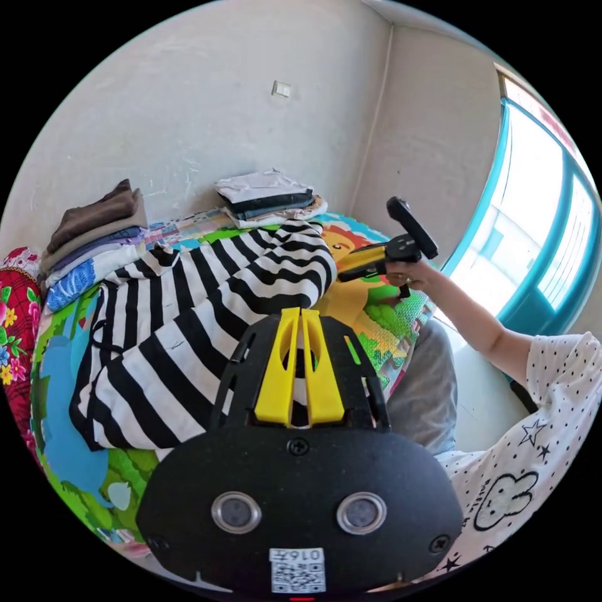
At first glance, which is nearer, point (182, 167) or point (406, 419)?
point (406, 419)

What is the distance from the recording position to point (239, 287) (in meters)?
0.34

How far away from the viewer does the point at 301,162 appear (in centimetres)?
102.4

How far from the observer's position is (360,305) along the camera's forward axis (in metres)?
0.42

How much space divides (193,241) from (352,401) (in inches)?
28.66

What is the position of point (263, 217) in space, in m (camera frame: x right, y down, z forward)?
(-0.175, -0.380, 0.695)

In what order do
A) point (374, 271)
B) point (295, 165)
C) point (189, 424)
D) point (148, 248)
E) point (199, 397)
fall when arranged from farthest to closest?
point (295, 165), point (148, 248), point (374, 271), point (199, 397), point (189, 424)

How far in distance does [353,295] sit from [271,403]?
0.41m

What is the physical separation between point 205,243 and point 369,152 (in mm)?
1845

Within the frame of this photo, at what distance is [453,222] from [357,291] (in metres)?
1.55

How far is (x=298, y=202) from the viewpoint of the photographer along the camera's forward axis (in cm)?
73.2

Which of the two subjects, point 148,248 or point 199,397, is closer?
point 199,397

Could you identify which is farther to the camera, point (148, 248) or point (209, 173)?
point (209, 173)

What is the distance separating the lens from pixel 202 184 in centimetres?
71.9

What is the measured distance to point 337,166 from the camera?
125.4cm

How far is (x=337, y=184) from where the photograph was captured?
1414 millimetres

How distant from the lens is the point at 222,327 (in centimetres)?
30.1

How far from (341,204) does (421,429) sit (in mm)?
1915

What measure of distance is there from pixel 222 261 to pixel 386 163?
1830 mm

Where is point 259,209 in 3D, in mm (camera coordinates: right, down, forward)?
(-186, -406, 664)

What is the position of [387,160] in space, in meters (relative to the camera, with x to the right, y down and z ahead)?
(0.821, -1.415, 1.256)

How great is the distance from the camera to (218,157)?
0.67 m

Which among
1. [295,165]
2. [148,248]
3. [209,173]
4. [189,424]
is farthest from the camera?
[295,165]
